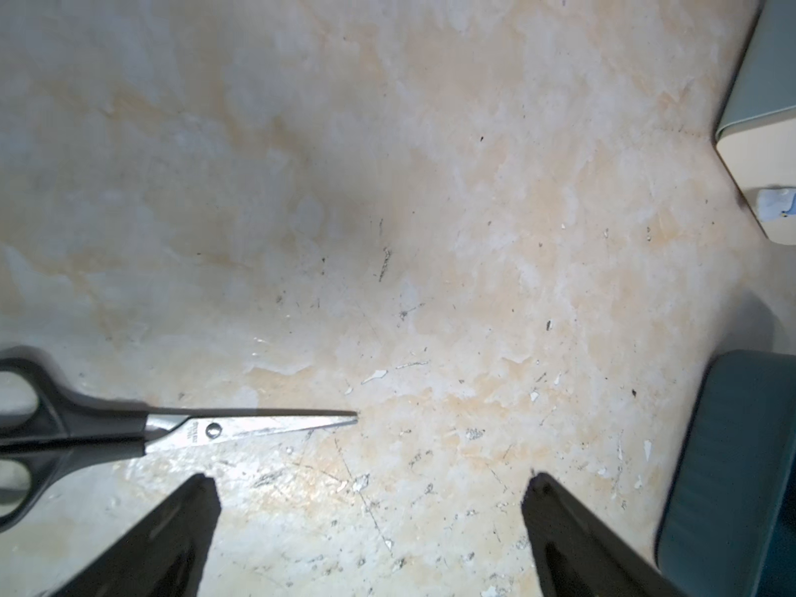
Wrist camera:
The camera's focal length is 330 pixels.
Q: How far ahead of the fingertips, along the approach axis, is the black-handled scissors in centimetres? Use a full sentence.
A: The remaining forward travel before the fingers are even with the black-handled scissors is 2.5 cm.
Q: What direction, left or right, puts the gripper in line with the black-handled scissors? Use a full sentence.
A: Relative to my fingers, the black-handled scissors are on my left.
